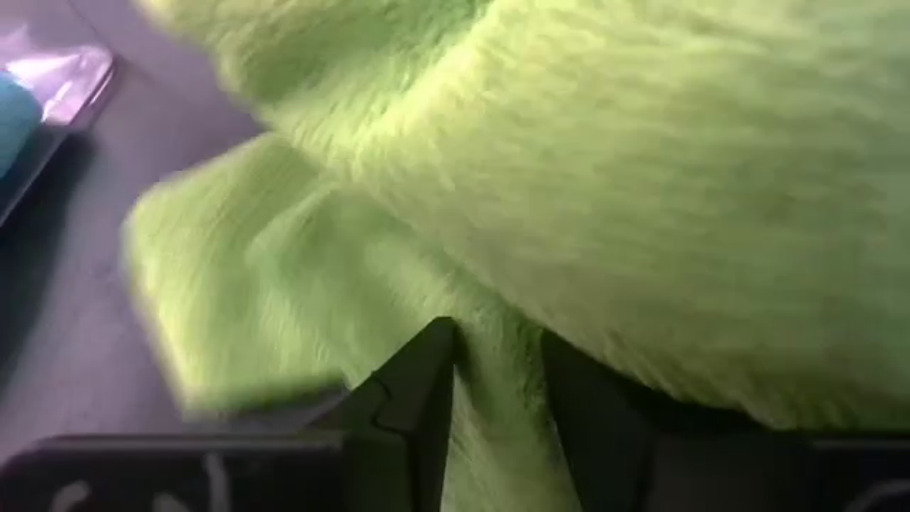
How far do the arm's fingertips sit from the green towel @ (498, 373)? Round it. 1 centimeter
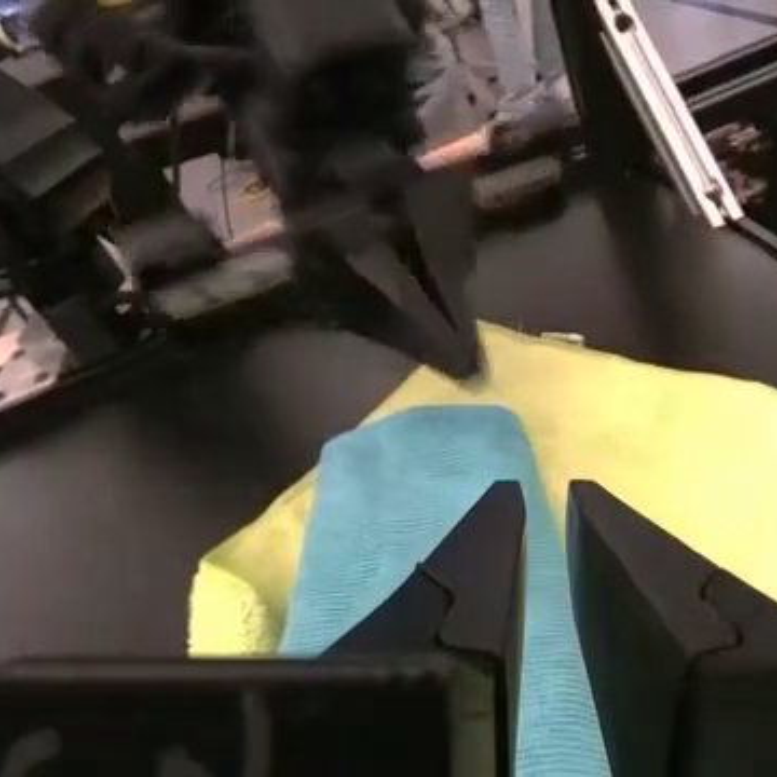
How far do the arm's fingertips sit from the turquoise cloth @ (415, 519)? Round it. 13 centimeters
